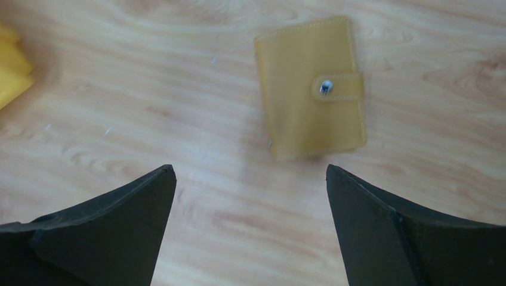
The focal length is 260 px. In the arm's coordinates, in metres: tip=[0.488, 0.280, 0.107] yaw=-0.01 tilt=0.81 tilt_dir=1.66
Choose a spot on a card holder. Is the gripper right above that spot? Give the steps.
Card holder: at (311, 80)
Spot straight below the gripper: (255, 154)
Error right in the image ≈ 0.047 m
Error up in the image ≈ 0.062 m
Image right, in the arm's axes = (cos(yaw), sin(yaw)) = (cos(-0.01), sin(-0.01)) = (1.000, -0.010)
Image up, in the arm's axes = (-sin(yaw), cos(yaw)) = (0.010, 1.000)
Move = error right × image right + error up × image up = 0.047 × (1.000, -0.010) + 0.062 × (0.010, 1.000) = (0.048, 0.062) m
Target = tip + move = (0.488, 0.280) + (0.048, 0.062) = (0.536, 0.342) m
Length of the move = √(0.048² + 0.062²) = 0.078 m
Lined up (within 0.02 m)? 0.078 ≥ 0.02, so no
